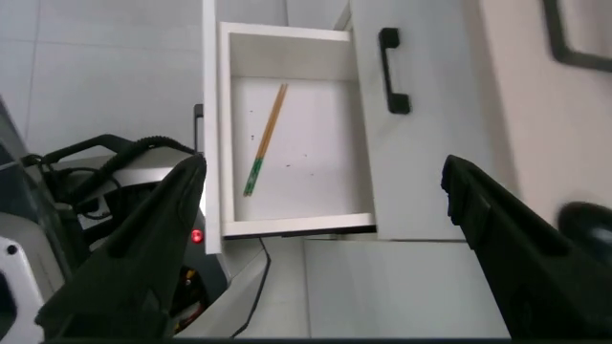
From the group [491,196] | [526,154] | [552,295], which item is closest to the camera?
[552,295]

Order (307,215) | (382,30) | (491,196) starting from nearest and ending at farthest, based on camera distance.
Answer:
(491,196) → (382,30) → (307,215)

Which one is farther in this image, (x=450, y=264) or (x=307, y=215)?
(x=307, y=215)

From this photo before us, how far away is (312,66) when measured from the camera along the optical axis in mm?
579

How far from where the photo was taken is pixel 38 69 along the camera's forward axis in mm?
914

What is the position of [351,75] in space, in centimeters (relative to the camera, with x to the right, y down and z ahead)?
(9.5, -19.0, 61.8)

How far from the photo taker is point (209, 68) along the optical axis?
42.6cm

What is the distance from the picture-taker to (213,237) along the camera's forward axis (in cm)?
38.4

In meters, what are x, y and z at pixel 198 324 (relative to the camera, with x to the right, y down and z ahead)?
(-0.213, 0.311, 0.628)

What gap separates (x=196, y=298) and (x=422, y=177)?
1.920ft

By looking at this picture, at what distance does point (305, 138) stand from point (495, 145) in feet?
1.353

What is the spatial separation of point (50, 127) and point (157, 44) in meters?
0.389

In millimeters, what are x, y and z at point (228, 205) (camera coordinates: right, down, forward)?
(-104, 48, 428)

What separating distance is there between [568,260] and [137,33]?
44.95 inches

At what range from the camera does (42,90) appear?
0.905m

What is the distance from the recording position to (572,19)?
0.219 metres

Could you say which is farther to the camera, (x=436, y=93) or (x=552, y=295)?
(x=436, y=93)

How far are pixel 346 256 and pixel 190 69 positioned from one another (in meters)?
0.743

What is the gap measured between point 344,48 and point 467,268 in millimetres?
408

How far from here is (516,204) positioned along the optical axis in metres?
0.091

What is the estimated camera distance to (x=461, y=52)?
0.264 meters

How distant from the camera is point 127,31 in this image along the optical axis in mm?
952

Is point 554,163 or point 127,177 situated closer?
point 554,163
